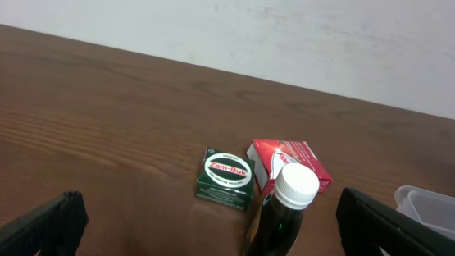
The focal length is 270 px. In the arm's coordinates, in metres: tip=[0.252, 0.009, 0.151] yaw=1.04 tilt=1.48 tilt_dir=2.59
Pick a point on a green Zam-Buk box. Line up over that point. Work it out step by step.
Green Zam-Buk box: pixel (225, 178)
Going straight down, the gripper lands: below the picture
Error right in the picture ~ 0.053 m
Error up in the picture ~ 0.149 m
Picture right, in the arm's axes = (cos(yaw), sin(yaw)) = (cos(1.04), sin(1.04)) = (0.506, 0.862)
Picture up, in the arm's axes = (-sin(yaw), cos(yaw)) = (-0.862, 0.506)
Move = error right * picture right + error up * picture up = 0.053 * (0.506, 0.862) + 0.149 * (-0.862, 0.506) = (-0.102, 0.121) m
Goal = tip + move = (0.252, 0.009) + (-0.102, 0.121) = (0.150, 0.130) m
Length of the move = sqrt((-0.102)**2 + 0.121**2) = 0.158 m
Lined up already (within 0.02 m)? 0.158 >= 0.02, so no
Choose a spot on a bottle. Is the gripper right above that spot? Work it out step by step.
Bottle: pixel (271, 235)
Going straight down, the gripper lands: below the picture
Error right in the picture ~ 0.075 m
Error up in the picture ~ 0.062 m
Picture right, in the arm's axes = (cos(yaw), sin(yaw)) = (cos(1.04), sin(1.04)) = (0.506, 0.862)
Picture up, in the arm's axes = (-sin(yaw), cos(yaw)) = (-0.862, 0.506)
Move = error right * picture right + error up * picture up = 0.075 * (0.506, 0.862) + 0.062 * (-0.862, 0.506) = (-0.015, 0.096) m
Goal = tip + move = (0.252, 0.009) + (-0.015, 0.096) = (0.237, 0.105) m
Length of the move = sqrt((-0.015)**2 + 0.096**2) = 0.097 m
Lined up (within 0.02 m)? 0.097 >= 0.02, so no
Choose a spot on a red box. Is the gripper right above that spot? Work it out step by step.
Red box: pixel (273, 153)
Going straight down, the gripper lands: below the picture
Error right in the picture ~ 0.115 m
Error up in the picture ~ 0.194 m
Picture right, in the arm's axes = (cos(yaw), sin(yaw)) = (cos(1.04), sin(1.04)) = (0.506, 0.862)
Picture up, in the arm's axes = (-sin(yaw), cos(yaw)) = (-0.862, 0.506)
Move = error right * picture right + error up * picture up = 0.115 * (0.506, 0.862) + 0.194 * (-0.862, 0.506) = (-0.109, 0.197) m
Goal = tip + move = (0.252, 0.009) + (-0.109, 0.197) = (0.143, 0.206) m
Length of the move = sqrt((-0.109)**2 + 0.197**2) = 0.225 m
Lined up (within 0.02 m)? 0.225 >= 0.02, so no
